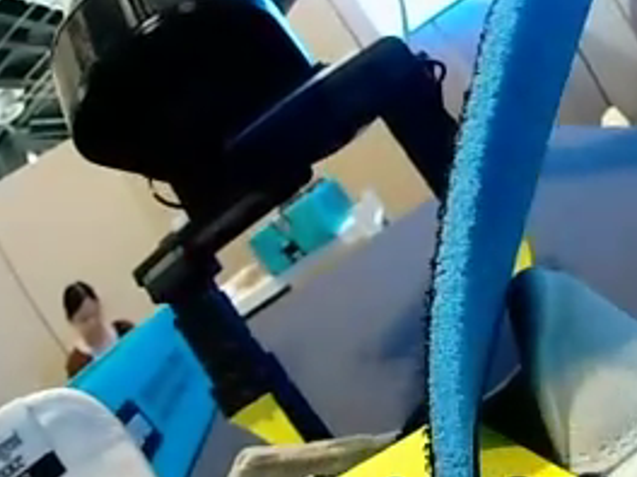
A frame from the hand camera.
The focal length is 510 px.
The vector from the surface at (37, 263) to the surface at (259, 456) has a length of 8.6 ft.
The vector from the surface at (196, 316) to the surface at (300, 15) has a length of 7.4 ft.
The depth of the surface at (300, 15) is 7.2 ft.
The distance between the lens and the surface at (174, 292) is 0.6 ft.
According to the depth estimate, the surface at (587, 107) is 6.1 ft from the camera.
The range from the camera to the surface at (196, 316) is 0.6 ft.
